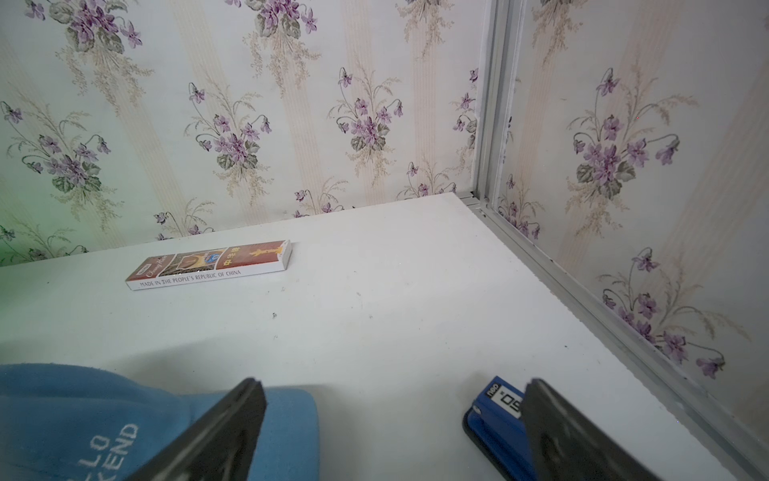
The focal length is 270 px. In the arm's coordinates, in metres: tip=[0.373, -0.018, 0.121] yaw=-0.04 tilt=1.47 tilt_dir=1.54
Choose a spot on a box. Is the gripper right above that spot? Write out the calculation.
Box: pixel (174, 269)
Spot straight below the gripper: below the picture
Error right in the picture ≈ -0.283 m
Error up in the picture ≈ 0.215 m
Picture right, in the arm's axes = (cos(yaw), sin(yaw)) = (cos(-0.04), sin(-0.04)) = (0.999, -0.040)
Picture up, in the arm's axes = (-sin(yaw), cos(yaw)) = (0.040, 0.999)
Move = error right × picture right + error up × picture up = -0.283 × (0.999, -0.040) + 0.215 × (0.040, 0.999) = (-0.274, 0.226) m
Goal = tip + move = (0.373, -0.018) + (-0.274, 0.226) = (0.099, 0.208) m
Distance to move = √((-0.274)² + 0.226²) = 0.355 m
Lined up (within 0.02 m)? 0.355 ≥ 0.02, so no
